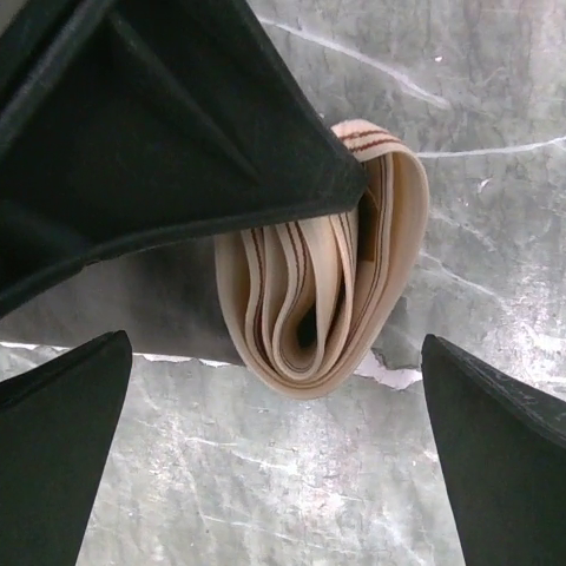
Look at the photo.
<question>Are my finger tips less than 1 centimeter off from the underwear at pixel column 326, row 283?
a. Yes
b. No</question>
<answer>b. No</answer>
